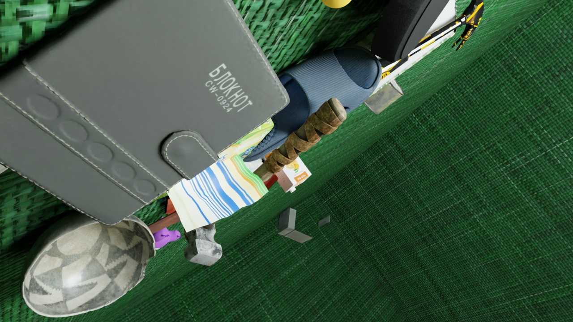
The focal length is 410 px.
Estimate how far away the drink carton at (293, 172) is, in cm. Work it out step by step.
Edge pixels: (280, 186), (306, 166)
Actual size: about 7.2 cm
Apparent size = sqrt((306 - 280)^2 + (186 - 166)^2) = 33 px
Distance = focal length * actual size / apparent size = 410 * 7.2 / 33 = 89.5 cm
